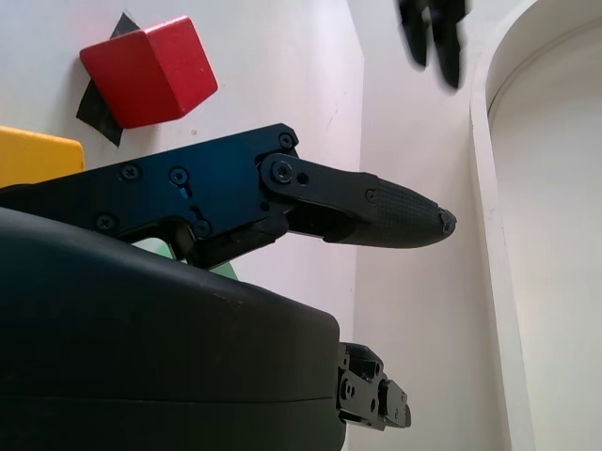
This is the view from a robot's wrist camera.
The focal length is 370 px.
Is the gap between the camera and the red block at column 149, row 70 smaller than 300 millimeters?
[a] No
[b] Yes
b
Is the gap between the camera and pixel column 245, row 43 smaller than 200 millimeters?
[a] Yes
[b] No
b
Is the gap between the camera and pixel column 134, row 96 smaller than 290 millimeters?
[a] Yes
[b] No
a
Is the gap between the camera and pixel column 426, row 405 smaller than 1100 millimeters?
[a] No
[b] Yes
b
